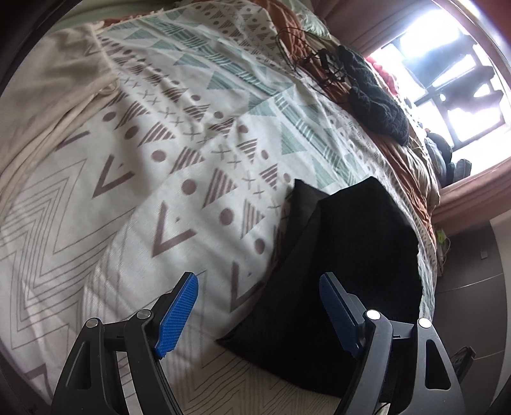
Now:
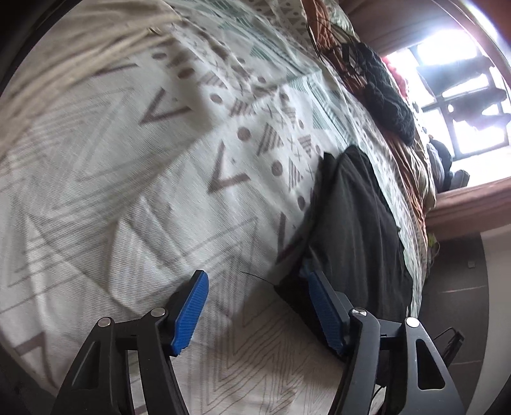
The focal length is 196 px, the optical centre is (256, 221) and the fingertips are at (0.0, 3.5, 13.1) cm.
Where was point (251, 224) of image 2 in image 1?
[200, 277]
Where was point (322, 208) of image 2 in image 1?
[294, 242]
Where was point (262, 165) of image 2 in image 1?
[208, 217]
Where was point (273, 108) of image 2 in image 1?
[226, 147]
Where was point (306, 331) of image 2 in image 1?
[269, 373]
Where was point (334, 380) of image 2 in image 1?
[316, 406]
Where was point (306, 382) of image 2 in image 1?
[284, 411]
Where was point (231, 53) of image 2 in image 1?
[184, 93]
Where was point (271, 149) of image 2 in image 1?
[219, 198]
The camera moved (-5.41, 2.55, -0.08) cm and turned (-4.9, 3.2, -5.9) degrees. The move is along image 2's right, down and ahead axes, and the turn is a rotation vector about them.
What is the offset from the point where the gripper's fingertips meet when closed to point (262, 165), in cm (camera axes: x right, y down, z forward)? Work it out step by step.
Match in image 1: (208, 217)
Lens distortion: small
Without the rotation = (208, 217) rotated by (4.9, -3.2, 5.9) degrees = (197, 194)
Shift in x = 197 - 262 = -65 px
Pixels from centre = 197 - 256 = -59 px
Depth = (focal length * move right - pixels from centre * move ahead) / shift = (196 * (-5.41) - (-59) * (-0.08)) / (-65) = (-1060.36 - 4.72) / (-65) = -1065.08 / (-65) = 16.4 cm
Right of the camera = (x - centre x) * depth / focal length = (262 - 256) * 16.4 / 196 = 0.5 cm
Down from the camera = (y - centre y) * depth / focal length = (165 - 221) * 16.4 / 196 = -4.7 cm
Offset = (right, down, depth) - fingertips = (0.5, -4.7, 16.4) - (0.0, 3.5, 13.1) = (0.5, -8.2, 3.3) cm
Between the fingers? no
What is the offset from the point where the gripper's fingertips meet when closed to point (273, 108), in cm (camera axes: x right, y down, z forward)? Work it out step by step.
Match in image 1: (226, 147)
Lens distortion: significant, but it mostly cancels in the depth
Without the rotation = (226, 147) rotated by (4.9, -3.2, 5.9) degrees = (222, 123)
Shift in x = 222 - 273 = -51 px
Pixels from centre = 222 - 256 = -34 px
Depth = (focal length * move right - pixels from centre * move ahead) / shift = (196 * (-5.41) - (-34) * (-0.08)) / (-51) = (-1060.36 - 2.72) / (-51) = -1063.08 / (-51) = 20.8 cm
Right of the camera ~ 2.0 cm
Down from the camera ~ -13.7 cm
Offset = (right, down, depth) - fingertips = (2.0, -13.7, 20.8) - (0.0, 3.5, 13.1) = (2.0, -17.2, 7.7) cm
Between the fingers? no
